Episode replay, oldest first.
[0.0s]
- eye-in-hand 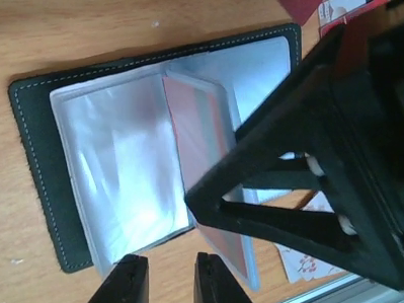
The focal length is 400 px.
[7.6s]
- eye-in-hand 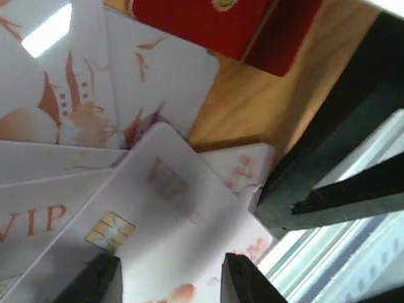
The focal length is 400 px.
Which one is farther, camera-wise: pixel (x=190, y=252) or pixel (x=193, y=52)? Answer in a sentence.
Pixel (x=190, y=252) is the farther one.

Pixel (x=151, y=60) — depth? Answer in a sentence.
I'd say 78 mm.

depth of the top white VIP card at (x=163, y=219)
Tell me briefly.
About 102 mm.

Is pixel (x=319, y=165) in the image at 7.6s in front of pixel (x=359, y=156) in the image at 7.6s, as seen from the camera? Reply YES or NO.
YES

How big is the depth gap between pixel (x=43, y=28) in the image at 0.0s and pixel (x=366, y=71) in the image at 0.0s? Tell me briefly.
Looks like 76 mm.

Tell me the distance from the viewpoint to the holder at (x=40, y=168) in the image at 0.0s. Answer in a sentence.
That's 183 mm.

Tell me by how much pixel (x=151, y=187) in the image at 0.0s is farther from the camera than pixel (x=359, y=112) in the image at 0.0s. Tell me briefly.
110 mm more distance.

